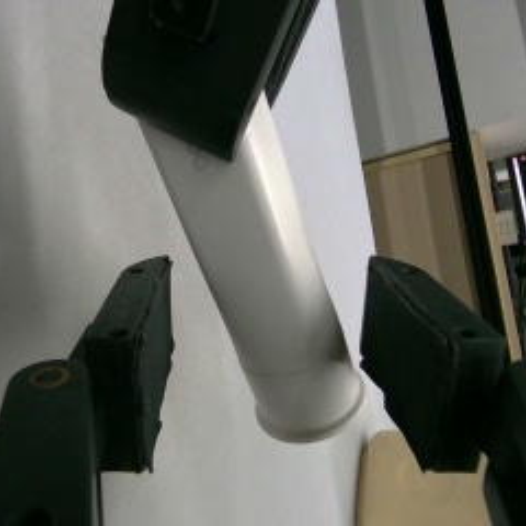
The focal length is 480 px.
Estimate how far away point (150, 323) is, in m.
0.077
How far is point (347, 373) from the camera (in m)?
0.097
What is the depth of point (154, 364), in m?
0.079
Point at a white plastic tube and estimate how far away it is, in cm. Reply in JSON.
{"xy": [235, 202], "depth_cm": 8.3}
